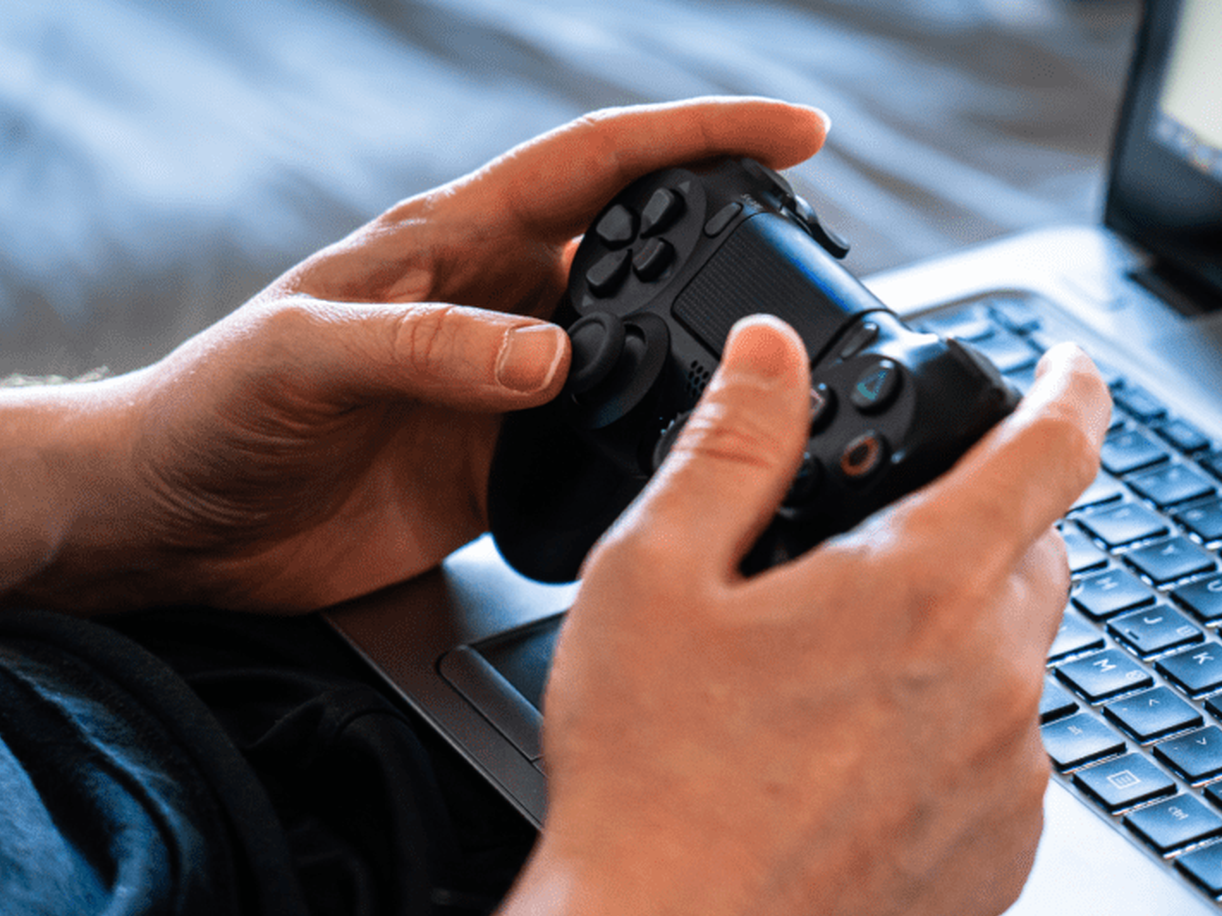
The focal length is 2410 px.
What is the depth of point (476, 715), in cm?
73.9
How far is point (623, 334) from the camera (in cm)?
70.7
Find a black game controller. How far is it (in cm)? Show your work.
Pixel: (679, 344)
Opposite edges: (504, 423), (980, 354)
Size in pixels = sqrt((980 - 504)**2 + (423 - 354)**2) = 481 px
Physical size ~ 14.0 cm
Distance from the camera = focal length * physical size / size in pixels = 2410 * 14.0 / 481 = 70.1 cm
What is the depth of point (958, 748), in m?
0.61
